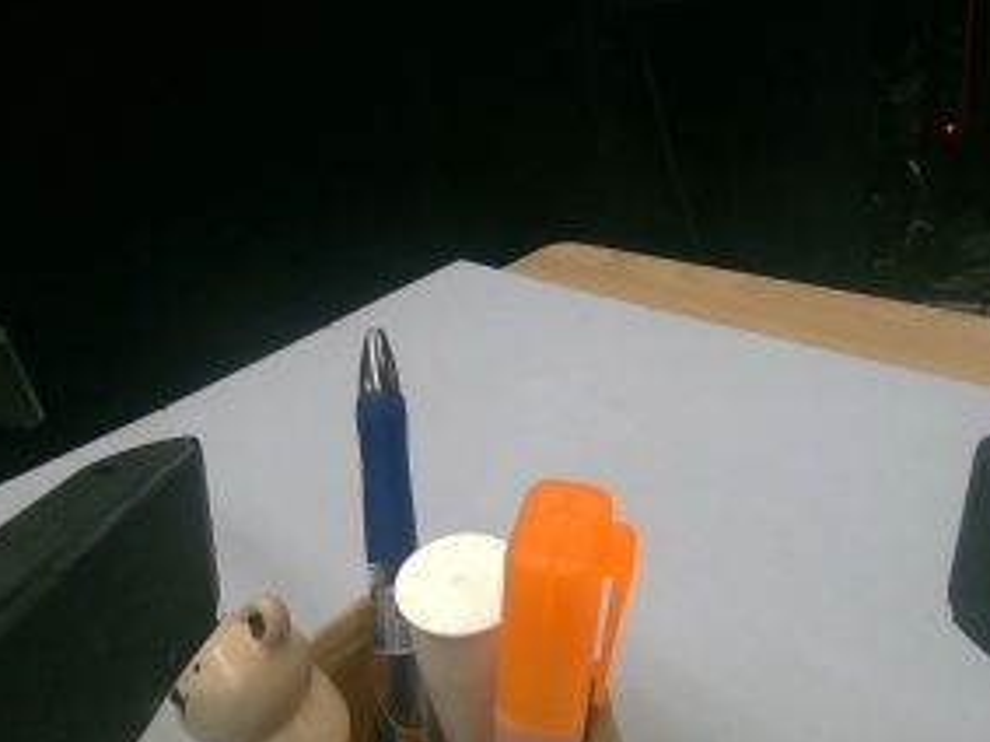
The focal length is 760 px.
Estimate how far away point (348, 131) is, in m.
1.092
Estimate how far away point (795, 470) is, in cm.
31.0
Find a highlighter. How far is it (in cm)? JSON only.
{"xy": [568, 551], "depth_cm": 11.6}
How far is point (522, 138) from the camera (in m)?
1.346
